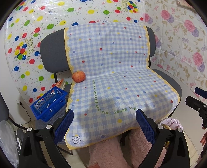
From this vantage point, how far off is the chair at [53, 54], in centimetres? 38 centimetres
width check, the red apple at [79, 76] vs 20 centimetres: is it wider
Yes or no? No
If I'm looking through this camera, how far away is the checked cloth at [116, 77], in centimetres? 46 centimetres
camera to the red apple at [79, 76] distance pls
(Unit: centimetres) 44 centimetres
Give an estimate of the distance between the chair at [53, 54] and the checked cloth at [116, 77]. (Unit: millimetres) 415 millimetres
